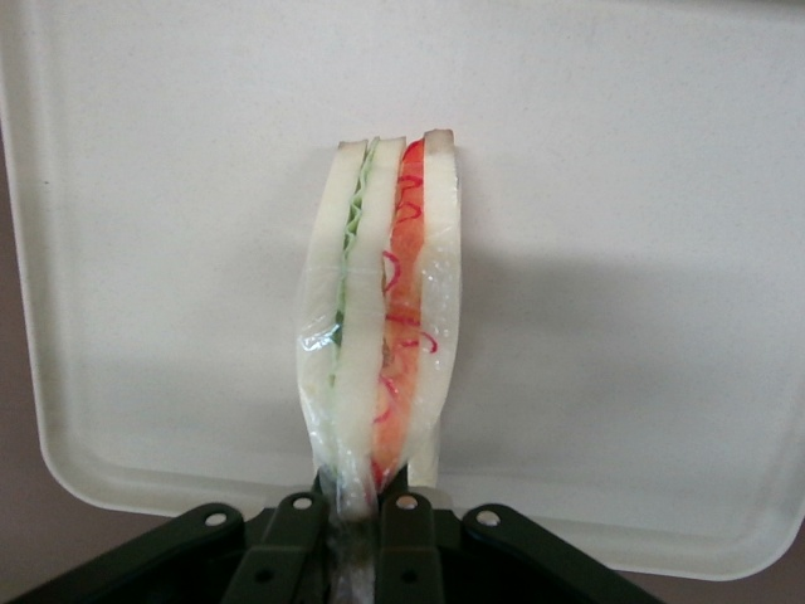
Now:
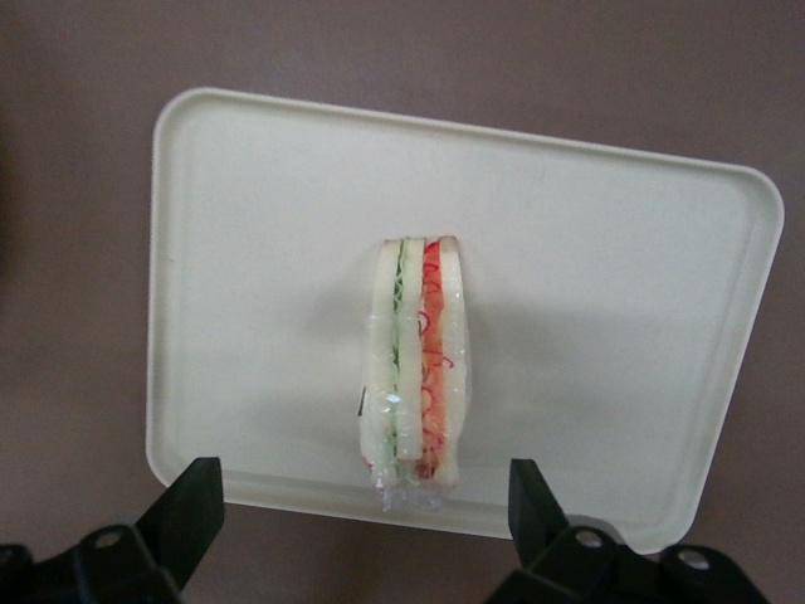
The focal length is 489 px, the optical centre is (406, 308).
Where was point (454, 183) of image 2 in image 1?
[455, 49]
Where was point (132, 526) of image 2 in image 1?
on the gripper
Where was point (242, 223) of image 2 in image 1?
[142, 123]
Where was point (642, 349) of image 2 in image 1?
[731, 300]
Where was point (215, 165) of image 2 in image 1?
[92, 31]
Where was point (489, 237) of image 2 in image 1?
[509, 134]
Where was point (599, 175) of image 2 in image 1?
[681, 28]
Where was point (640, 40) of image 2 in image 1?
out of view
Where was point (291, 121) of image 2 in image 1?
out of view
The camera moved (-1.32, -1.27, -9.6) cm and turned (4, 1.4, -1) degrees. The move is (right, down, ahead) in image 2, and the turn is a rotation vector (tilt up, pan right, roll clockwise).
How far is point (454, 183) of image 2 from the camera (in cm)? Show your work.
In image 1: (455, 49)
Lens distortion: small
With the camera's turn undone = (455, 49) rotated by (-4, -1.4, 1) degrees = (446, 92)
Shift in y = 92 - 183 = -91 px
Pixels from centre = 92 - 308 = -216 px
Depth = (focal length · move down - pixels from centre · move ahead) / shift = (489 · (-1.27) - (-216) · (-9.6)) / (-91) = (-621.03 - 2073.6) / (-91) = -2694.63 / (-91) = 29.6 cm
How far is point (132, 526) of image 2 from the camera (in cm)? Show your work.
In image 1: it moves with the camera, so can't triangulate
Depth by eye ≈ 11.1 cm
